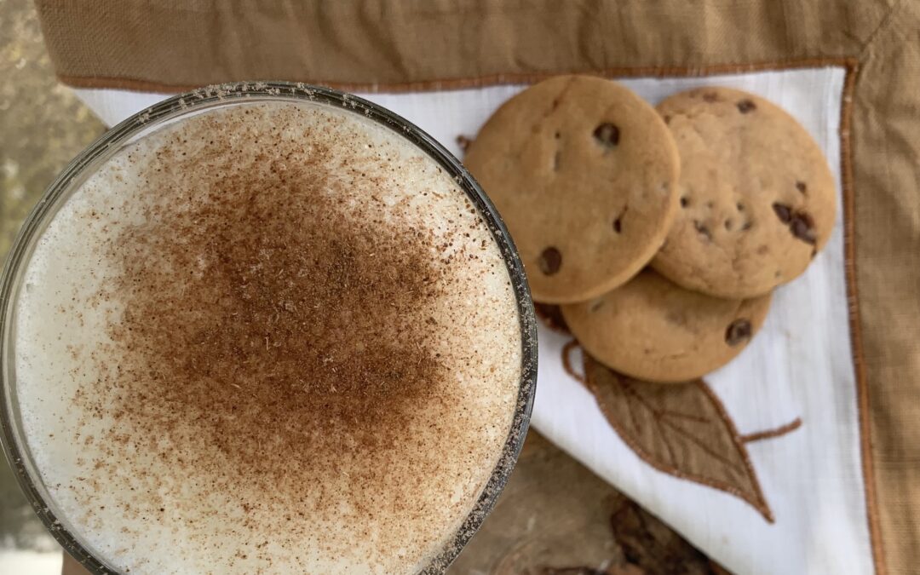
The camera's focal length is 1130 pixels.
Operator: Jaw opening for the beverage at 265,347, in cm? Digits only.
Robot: 8.2
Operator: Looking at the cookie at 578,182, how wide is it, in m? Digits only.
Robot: 0.048
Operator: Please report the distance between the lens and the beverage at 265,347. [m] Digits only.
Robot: 0.197
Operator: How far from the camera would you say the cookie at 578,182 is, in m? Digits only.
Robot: 0.248
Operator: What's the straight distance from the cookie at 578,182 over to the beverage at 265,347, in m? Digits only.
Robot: 0.085
